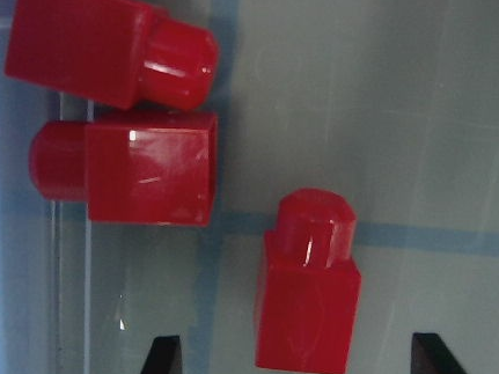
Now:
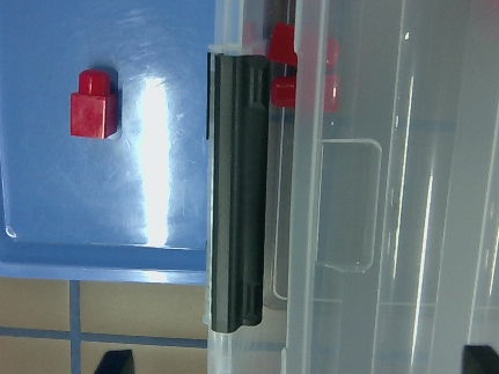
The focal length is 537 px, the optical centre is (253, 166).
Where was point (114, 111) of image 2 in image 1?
out of view
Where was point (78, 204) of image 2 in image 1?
out of view
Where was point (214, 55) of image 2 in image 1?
out of view
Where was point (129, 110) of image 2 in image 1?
out of view
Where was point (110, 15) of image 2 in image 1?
out of view
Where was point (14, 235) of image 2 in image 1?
out of view
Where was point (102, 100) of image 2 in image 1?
out of view
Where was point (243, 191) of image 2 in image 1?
out of view
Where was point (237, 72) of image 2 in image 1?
out of view
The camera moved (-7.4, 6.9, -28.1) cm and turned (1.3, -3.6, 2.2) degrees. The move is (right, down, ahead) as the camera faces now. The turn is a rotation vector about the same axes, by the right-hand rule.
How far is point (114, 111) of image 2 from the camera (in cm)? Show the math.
Match in image 1: out of view, so can't triangulate
Depth ≈ 47.7 cm
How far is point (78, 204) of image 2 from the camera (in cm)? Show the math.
Match in image 1: out of view, so can't triangulate
Depth ≈ 51.0 cm
